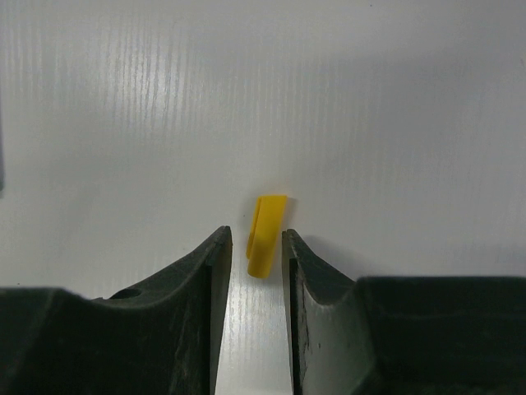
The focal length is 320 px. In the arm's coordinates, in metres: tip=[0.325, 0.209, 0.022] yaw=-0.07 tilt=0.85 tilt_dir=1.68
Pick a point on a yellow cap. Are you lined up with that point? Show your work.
Yellow cap: at (267, 234)
Where the gripper would land if lowered vertically: (264, 230)
Error right in the image ≈ 0.001 m
Error up in the image ≈ -0.002 m
Image right, in the arm's axes = (cos(yaw), sin(yaw)) = (cos(-0.07), sin(-0.07)) = (0.998, -0.070)
Image up, in the arm's axes = (-sin(yaw), cos(yaw)) = (0.070, 0.998)
Move = error right × image right + error up × image up = 0.001 × (0.998, -0.070) + (-0.002) × (0.070, 0.998) = (0.001, -0.002) m
New position = tip + move = (0.325, 0.209) + (0.001, -0.002) = (0.326, 0.207) m
Length of the move = √(0.001² + (-0.002)²) = 0.002 m
Lined up (within 0.02 m)? 0.002 < 0.02, so yes
